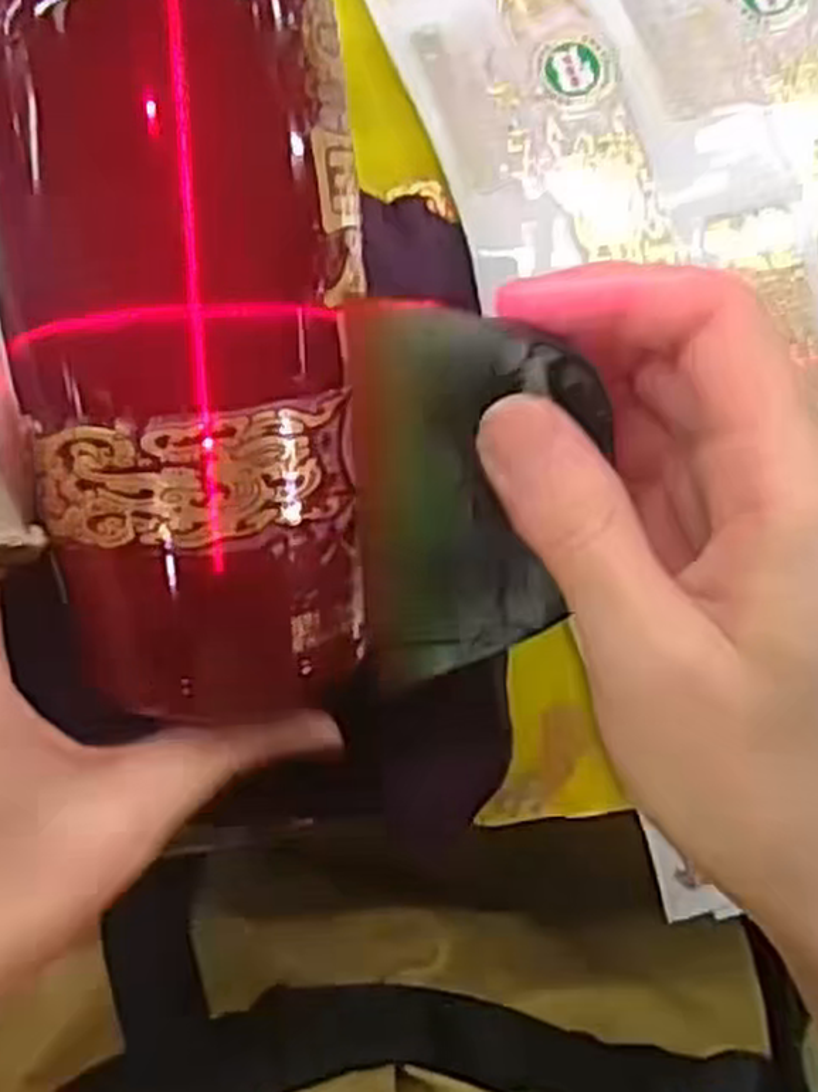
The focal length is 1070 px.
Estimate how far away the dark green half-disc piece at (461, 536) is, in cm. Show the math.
Edges: (420, 302), (420, 683)
Physical size ≈ 8.3 cm
Size in pixels = 683 - 302 = 381 px
Depth = focal length · physical size / size in pixels = 1070 · 8.3 / 381 = 23.3 cm
